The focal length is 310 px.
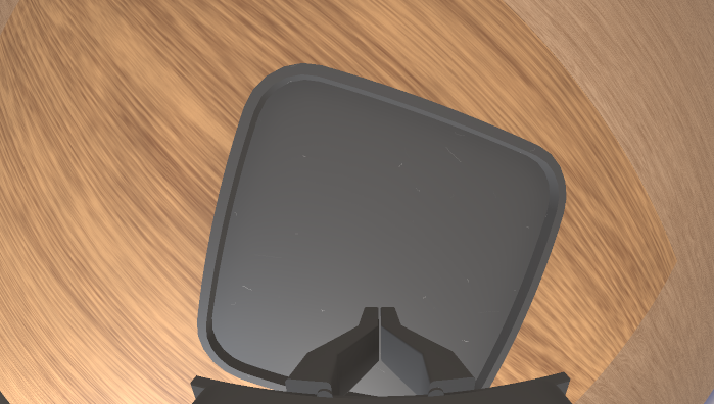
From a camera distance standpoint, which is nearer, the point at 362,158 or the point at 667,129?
the point at 362,158

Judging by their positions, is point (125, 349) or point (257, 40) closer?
point (257, 40)

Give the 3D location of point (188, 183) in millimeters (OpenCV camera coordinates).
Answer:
(-127, -13, 212)

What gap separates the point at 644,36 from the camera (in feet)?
2.919

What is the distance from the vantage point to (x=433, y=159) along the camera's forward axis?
213 mm

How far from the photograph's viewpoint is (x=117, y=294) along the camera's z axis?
0.221m

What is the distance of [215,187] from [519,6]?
3.880 ft

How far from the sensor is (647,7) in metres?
0.870

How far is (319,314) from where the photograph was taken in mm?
224

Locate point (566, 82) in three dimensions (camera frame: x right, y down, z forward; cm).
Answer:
(17.9, -10.2, 21.2)

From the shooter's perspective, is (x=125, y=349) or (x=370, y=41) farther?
(x=125, y=349)

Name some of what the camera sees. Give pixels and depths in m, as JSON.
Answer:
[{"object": "tray", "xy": [371, 228], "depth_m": 0.218}]

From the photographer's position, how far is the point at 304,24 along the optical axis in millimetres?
202

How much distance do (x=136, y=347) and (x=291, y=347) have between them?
0.163m

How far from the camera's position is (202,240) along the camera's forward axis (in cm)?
21.8

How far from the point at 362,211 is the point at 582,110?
21.2 cm

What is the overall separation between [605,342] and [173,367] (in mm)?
446

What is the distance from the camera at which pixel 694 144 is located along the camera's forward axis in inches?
37.97
